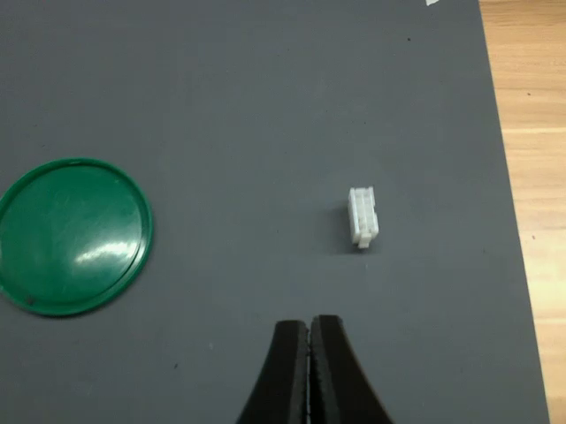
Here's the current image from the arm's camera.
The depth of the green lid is thirty centimetres.
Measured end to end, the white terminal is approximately three centimetres.
